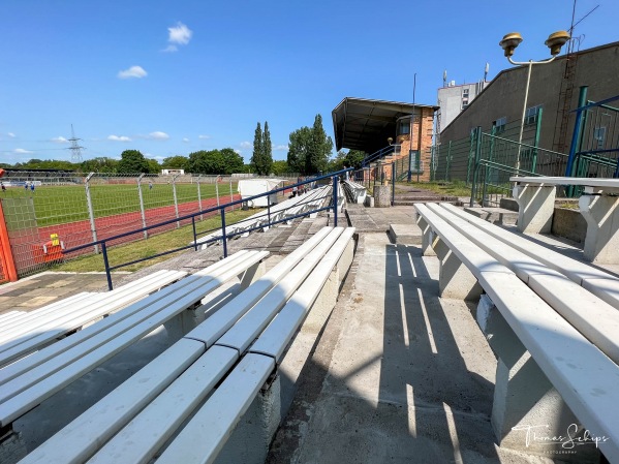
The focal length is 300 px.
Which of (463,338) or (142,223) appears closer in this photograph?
(463,338)

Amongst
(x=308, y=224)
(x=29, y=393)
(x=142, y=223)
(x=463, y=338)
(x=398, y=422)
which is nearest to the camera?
(x=29, y=393)

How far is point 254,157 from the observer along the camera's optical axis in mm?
73203

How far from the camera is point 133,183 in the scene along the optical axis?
37.4 ft

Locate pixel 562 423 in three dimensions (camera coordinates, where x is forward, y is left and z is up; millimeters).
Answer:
(1292, -1104, -834)

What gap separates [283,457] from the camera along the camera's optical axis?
1.31 metres

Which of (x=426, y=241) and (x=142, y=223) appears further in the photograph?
(x=142, y=223)

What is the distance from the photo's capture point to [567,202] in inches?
169

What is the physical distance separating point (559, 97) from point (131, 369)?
17.4 m

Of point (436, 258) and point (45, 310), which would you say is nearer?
point (45, 310)

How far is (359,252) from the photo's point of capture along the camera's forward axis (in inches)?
166

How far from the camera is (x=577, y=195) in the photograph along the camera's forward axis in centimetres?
516

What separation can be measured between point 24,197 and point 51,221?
36.6 feet

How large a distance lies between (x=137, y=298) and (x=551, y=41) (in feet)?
28.0

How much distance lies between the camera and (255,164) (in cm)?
7383

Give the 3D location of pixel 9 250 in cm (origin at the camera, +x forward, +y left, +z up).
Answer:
(639, 645, -40)

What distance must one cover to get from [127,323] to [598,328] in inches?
83.3

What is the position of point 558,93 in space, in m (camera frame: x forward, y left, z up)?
(12.81, -10.77, 5.99)

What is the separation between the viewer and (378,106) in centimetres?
1713

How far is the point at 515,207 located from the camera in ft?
16.2

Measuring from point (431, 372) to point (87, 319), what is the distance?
2348 mm

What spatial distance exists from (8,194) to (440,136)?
32038 mm

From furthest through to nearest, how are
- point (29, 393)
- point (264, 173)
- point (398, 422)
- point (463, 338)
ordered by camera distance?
1. point (264, 173)
2. point (463, 338)
3. point (398, 422)
4. point (29, 393)
